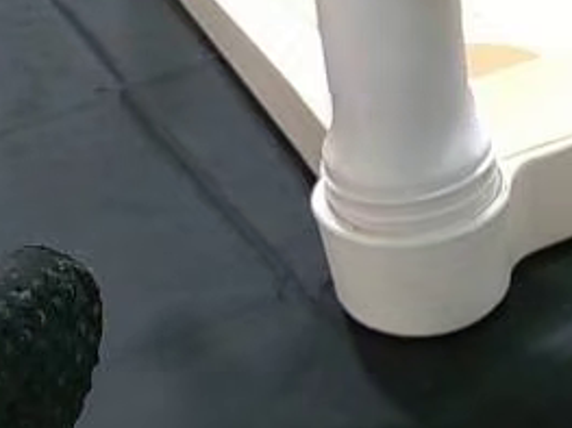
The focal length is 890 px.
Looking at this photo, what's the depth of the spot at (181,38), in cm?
Its depth is about 43 cm.

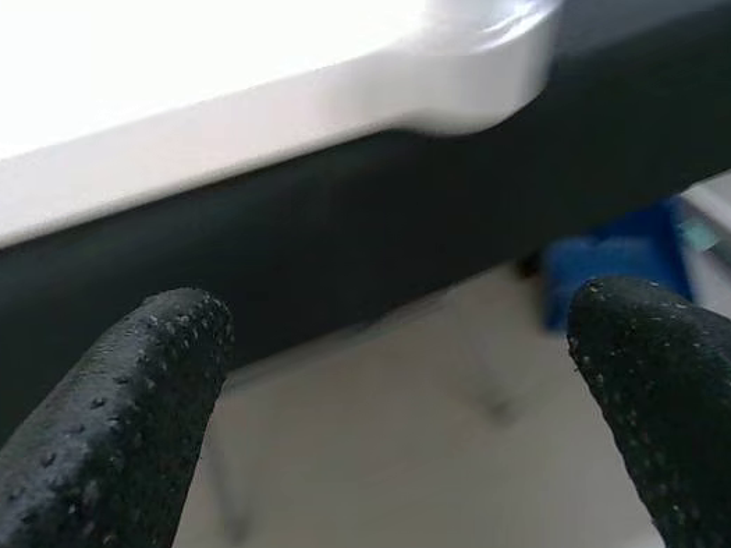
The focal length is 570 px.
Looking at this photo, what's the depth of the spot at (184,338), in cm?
Its depth is about 8 cm.

